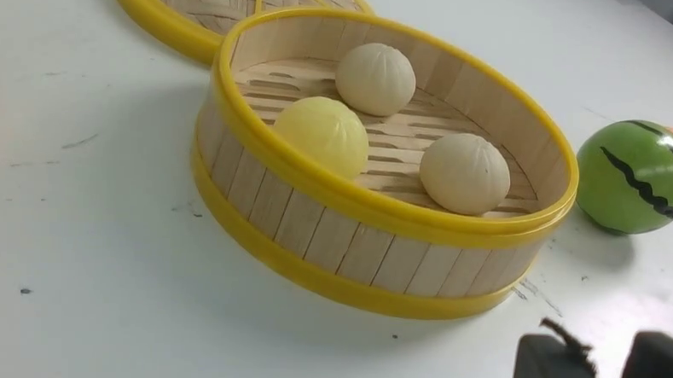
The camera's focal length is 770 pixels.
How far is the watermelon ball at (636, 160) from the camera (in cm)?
50.4
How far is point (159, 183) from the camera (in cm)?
42.3
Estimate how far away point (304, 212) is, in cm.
37.4
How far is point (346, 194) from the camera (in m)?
0.361
